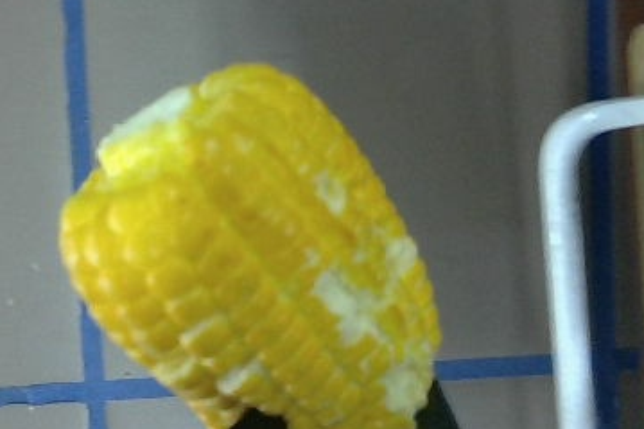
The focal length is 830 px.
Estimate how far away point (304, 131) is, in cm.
13.8
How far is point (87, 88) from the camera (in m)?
0.389
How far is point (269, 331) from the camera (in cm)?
12.7
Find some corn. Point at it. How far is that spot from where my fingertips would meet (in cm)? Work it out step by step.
Where the fingertips would meet: at (340, 424), depth ~ 16.0 cm
Corn: at (237, 246), depth ~ 12.6 cm
Ahead = object depth - fingertip depth = 12.6 - 16.0 = -3.4 cm
Right of the fingertips ~ -1.8 cm
Down from the fingertips ~ -3.9 cm
Total distance = sqrt(ahead**2 + right**2 + down**2) = sqrt((-3.4)**2 + (-1.8)**2 + (-3.9)**2) = 5.5 cm
